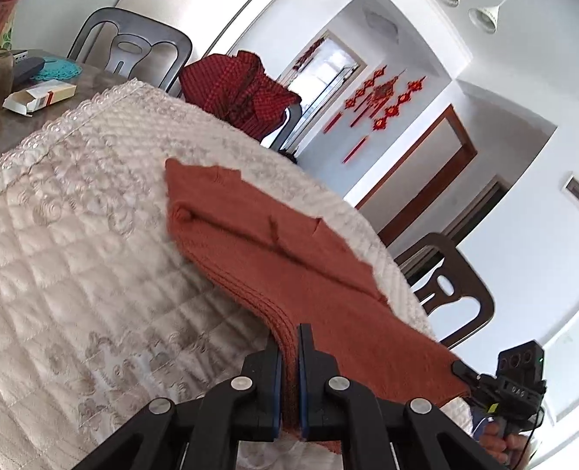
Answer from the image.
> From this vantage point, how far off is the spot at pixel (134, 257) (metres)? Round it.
0.18 metres
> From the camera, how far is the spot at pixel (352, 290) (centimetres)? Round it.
34 centimetres
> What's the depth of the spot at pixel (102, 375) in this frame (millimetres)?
103 millimetres
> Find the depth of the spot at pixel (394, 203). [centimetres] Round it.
289 centimetres
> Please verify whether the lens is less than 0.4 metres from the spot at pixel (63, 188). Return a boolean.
true
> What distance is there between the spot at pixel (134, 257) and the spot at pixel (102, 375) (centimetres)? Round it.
10 centimetres
